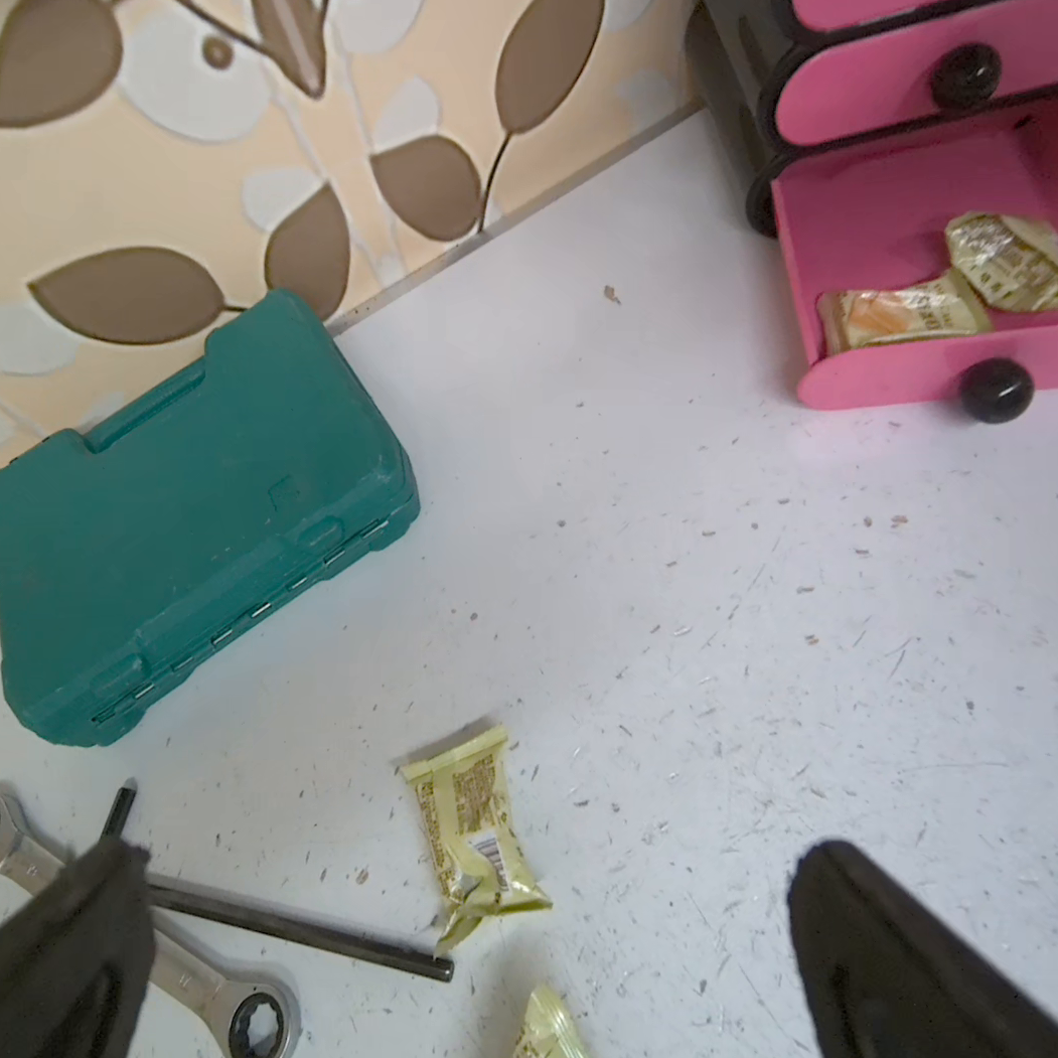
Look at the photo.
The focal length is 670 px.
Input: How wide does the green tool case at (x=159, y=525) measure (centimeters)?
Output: 23.9 cm
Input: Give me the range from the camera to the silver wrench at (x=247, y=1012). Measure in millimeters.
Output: 299 mm
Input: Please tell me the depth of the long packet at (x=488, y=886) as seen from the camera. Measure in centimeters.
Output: 29.5 cm
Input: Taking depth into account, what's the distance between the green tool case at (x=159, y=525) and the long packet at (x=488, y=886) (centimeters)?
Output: 25.1 cm
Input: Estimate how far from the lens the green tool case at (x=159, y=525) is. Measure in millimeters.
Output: 384 mm
